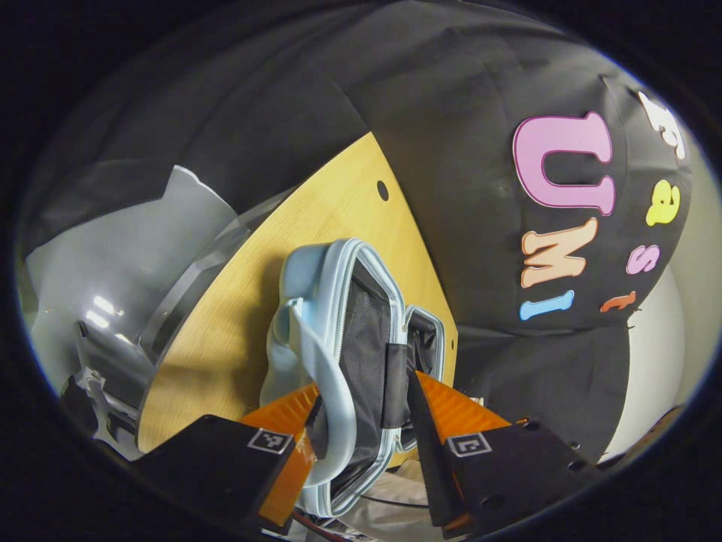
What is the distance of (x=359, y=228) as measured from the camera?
40.0 cm

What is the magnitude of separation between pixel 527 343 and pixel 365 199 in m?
1.16

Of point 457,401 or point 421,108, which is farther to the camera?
point 421,108

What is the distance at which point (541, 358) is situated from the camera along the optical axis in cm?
94.7

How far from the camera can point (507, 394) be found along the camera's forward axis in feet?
3.35

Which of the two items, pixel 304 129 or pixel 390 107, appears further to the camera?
pixel 304 129

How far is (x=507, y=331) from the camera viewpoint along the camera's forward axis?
3.365ft

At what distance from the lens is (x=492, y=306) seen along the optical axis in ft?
2.93

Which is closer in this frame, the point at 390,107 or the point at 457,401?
the point at 457,401

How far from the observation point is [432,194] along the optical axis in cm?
59.1

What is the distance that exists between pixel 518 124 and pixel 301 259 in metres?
0.56

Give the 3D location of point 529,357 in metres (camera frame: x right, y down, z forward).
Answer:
(0.885, 0.517, 0.968)

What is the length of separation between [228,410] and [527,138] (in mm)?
712

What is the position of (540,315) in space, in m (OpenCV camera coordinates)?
(0.817, 0.226, 0.859)

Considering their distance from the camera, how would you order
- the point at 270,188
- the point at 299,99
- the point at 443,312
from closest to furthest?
the point at 299,99 → the point at 270,188 → the point at 443,312

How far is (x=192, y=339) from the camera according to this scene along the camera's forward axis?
0.14 metres

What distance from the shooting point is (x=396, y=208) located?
571 mm

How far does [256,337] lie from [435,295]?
0.69 m

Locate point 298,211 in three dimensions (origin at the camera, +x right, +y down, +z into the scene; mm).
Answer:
(-74, -79, 269)

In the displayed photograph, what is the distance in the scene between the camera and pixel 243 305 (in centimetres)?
19.0

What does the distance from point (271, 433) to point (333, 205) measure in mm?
324

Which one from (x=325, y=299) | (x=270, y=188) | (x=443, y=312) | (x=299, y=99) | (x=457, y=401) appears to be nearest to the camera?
(x=457, y=401)
